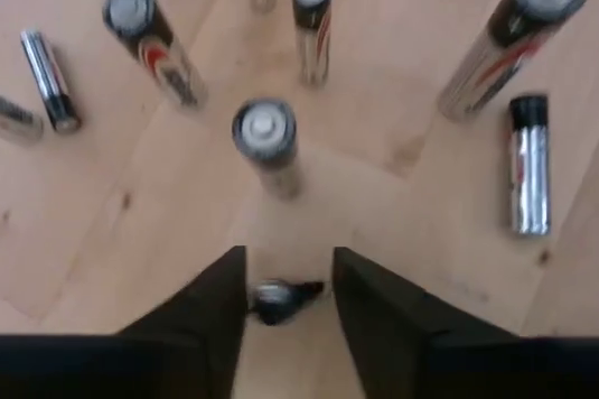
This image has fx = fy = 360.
- sensor-to-silver battery at (530, 105) distance: 107 millimetres
- est. length of the silver battery at (530, 105): 42 millimetres
